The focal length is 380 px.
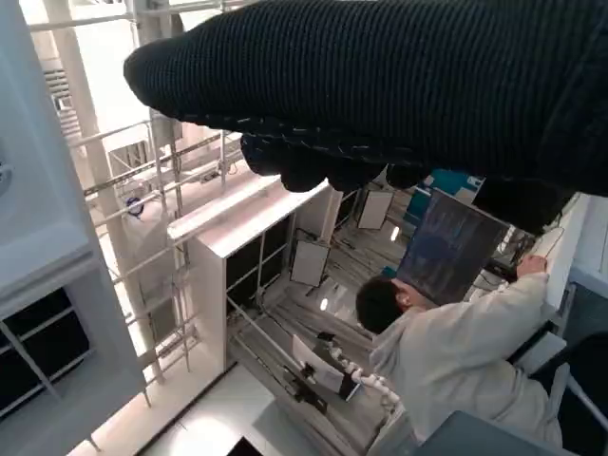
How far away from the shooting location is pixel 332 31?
64 mm

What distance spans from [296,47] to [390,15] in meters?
0.016

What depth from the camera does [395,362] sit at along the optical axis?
1043mm

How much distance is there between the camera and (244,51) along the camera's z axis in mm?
72

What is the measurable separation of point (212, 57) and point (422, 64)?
1.60 inches

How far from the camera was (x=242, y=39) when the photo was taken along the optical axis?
0.237 feet

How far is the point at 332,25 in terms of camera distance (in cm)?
6.4

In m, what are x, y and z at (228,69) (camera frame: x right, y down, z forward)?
(-0.015, -0.031, 0.075)

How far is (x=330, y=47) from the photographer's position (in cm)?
6.4

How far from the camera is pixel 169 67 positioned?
3.18 inches

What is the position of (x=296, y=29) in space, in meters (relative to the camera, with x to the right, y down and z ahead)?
(-0.001, -0.034, 0.067)

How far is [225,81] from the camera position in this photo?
0.248 feet

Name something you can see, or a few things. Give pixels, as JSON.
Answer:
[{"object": "person", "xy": [456, 352]}]
